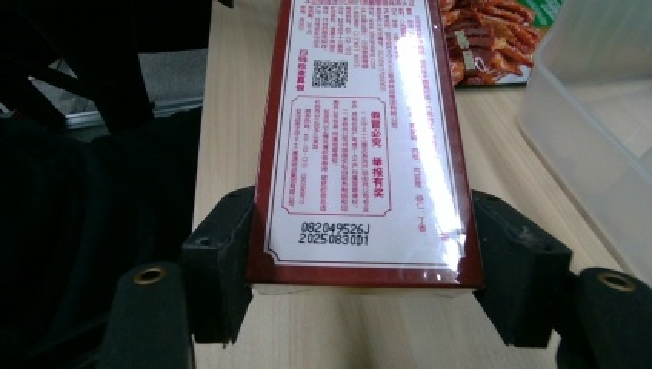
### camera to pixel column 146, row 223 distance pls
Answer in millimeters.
About 267mm.

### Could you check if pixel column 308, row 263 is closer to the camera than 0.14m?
Yes.

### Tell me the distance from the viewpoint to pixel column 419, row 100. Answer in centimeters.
About 9cm.

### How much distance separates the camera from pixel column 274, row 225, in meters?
About 0.08m.

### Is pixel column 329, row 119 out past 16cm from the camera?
No.

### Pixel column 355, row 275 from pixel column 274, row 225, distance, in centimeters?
About 2cm.

